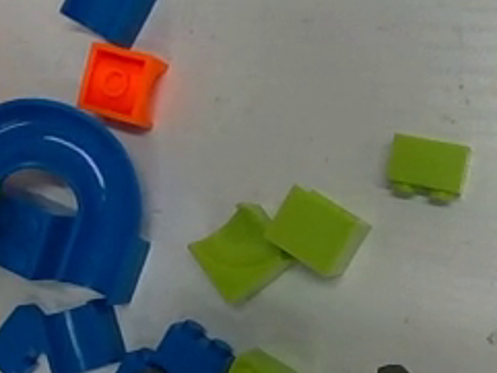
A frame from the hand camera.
Spin the picture a full turn in its own plane. Which side of the blue brick at pixel x=110, y=1 is the lime green brick at pixel x=425, y=165 on then, left or right? Answer: Right.
To push the lime green brick at pixel x=425, y=165 off the nearer of the photo's left and right edges, which side of it do I poke, left or right? Answer: Left.
